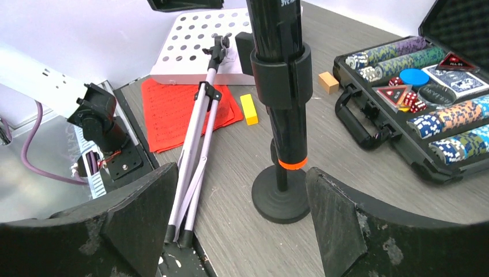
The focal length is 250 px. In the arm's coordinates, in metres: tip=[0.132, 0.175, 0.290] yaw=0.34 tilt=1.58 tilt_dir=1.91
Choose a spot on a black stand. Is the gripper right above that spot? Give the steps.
Black stand: pixel (279, 193)
Going straight down, the gripper lands at: (279, 274)
Gap right in the picture ≈ 0.010 m
Gap up in the picture ≈ 0.119 m
Picture right, in the arm's axes = (cos(yaw), sin(yaw)) = (cos(0.34), sin(0.34)) = (0.943, 0.333)
Picture up, in the arm's axes = (-sin(yaw), cos(yaw)) = (-0.333, 0.943)
Move = gap right · picture right + gap up · picture up = 0.010 · (0.943, 0.333) + 0.119 · (-0.333, 0.943) = (-0.030, 0.116) m
Goal = tip + move = (0.132, 0.175) + (-0.030, 0.116) = (0.102, 0.291) m
Distance to move = √((-0.030)² + 0.116²) = 0.120 m
Lined up (within 0.02 m)? 0.120 ≥ 0.02, so no
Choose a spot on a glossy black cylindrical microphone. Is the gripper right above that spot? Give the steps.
Glossy black cylindrical microphone: pixel (281, 55)
Going straight down, the gripper lands at: (279, 274)
Gap right in the picture ≈ 0.032 m
Gap up in the picture ≈ 0.080 m
Picture right, in the arm's axes = (cos(yaw), sin(yaw)) = (cos(0.34), sin(0.34)) = (0.943, 0.333)
Picture up, in the arm's axes = (-sin(yaw), cos(yaw)) = (-0.333, 0.943)
Move = gap right · picture right + gap up · picture up = 0.032 · (0.943, 0.333) + 0.080 · (-0.333, 0.943) = (0.004, 0.086) m
Goal = tip + move = (0.132, 0.175) + (0.004, 0.086) = (0.136, 0.261) m
Distance to move = √(0.004² + 0.086²) = 0.086 m
Lined up (within 0.02 m)? 0.086 ≥ 0.02, so no
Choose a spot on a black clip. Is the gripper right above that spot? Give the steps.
Black clip: pixel (214, 95)
Going straight down, the gripper lands at: (279, 274)
Gap right in the picture ≈ -0.108 m
Gap up in the picture ≈ 0.339 m
Picture right, in the arm's axes = (cos(yaw), sin(yaw)) = (cos(0.34), sin(0.34)) = (0.943, 0.333)
Picture up, in the arm's axes = (-sin(yaw), cos(yaw)) = (-0.333, 0.943)
Move = gap right · picture right + gap up · picture up = -0.108 · (0.943, 0.333) + 0.339 · (-0.333, 0.943) = (-0.215, 0.284) m
Goal = tip + move = (0.132, 0.175) + (-0.215, 0.284) = (-0.083, 0.459) m
Distance to move = √((-0.215)² + 0.284²) = 0.356 m
Lined up (within 0.02 m)? 0.356 ≥ 0.02, so no
